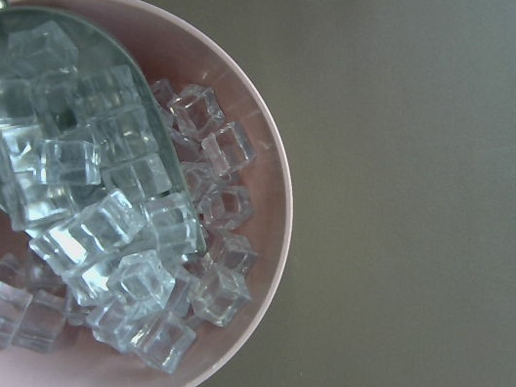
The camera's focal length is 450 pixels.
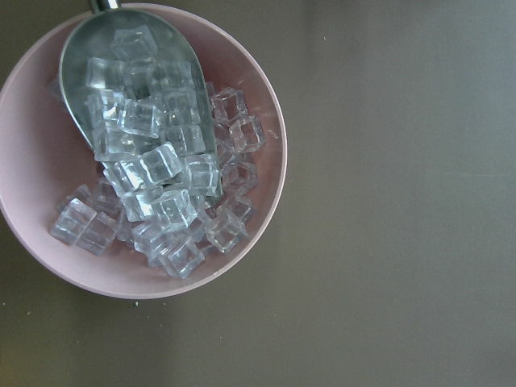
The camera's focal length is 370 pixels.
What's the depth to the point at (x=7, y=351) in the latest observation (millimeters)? The range from the camera to the point at (x=7, y=351) in the latest observation is 342 mm.
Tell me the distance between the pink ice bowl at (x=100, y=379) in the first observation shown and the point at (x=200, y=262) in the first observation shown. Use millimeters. In the real scene, the pink ice bowl at (x=100, y=379) in the first observation shown and the point at (x=200, y=262) in the first observation shown are separated by 80 mm, point to point.
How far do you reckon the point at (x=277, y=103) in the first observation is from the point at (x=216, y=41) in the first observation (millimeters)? Straight-line distance, the point at (x=277, y=103) in the first observation to the point at (x=216, y=41) in the first observation: 58 mm.
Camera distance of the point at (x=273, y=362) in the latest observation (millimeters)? The camera's distance to the point at (x=273, y=362) in the latest observation comes out to 352 mm.
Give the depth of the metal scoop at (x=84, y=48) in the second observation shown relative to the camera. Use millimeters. The range from the camera to the metal scoop at (x=84, y=48) in the second observation shown is 251 mm.
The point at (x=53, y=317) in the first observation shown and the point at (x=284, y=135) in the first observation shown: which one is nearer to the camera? Looking at the point at (x=53, y=317) in the first observation shown and the point at (x=284, y=135) in the first observation shown, the camera sits closer to the point at (x=53, y=317) in the first observation shown.
